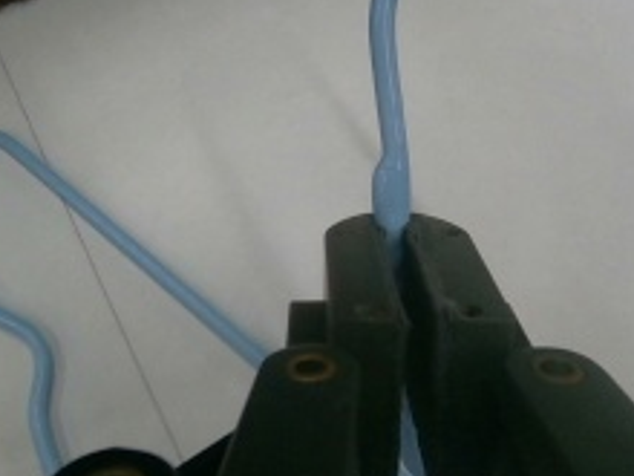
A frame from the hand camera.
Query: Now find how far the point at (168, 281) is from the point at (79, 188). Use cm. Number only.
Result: 4.1
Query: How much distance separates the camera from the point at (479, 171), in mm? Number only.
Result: 187
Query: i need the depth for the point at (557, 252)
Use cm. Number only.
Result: 17.8
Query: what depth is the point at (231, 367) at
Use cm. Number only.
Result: 17.1
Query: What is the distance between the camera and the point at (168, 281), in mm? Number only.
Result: 176
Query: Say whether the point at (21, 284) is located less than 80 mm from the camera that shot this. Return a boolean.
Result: False
